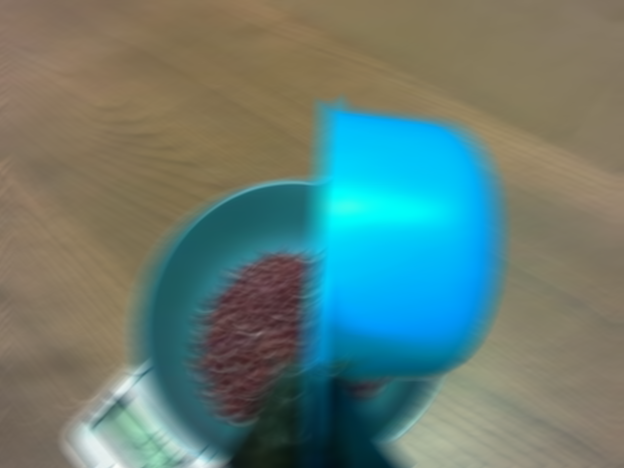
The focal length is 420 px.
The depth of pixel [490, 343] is 31.9 cm.
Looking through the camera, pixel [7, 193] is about 39.9 cm away.
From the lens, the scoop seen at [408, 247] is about 8.5 cm away.
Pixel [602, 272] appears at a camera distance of 34.9 cm.
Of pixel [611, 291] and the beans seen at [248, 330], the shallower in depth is the beans seen at [248, 330].
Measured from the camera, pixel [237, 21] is 54.0 cm away.
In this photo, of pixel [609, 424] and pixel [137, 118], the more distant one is pixel [137, 118].
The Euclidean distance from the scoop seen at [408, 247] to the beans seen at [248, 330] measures 20.2 cm.
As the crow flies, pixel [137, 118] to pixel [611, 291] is 47.7 cm.
